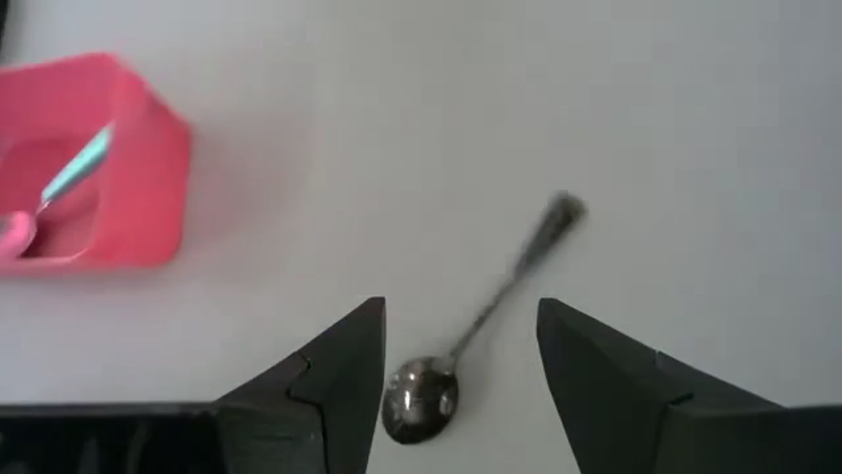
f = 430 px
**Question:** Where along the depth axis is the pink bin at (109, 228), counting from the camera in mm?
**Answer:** 227 millimetres.

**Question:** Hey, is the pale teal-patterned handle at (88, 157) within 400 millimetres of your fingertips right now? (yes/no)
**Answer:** Yes.

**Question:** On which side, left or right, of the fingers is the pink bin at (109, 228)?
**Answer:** Left.

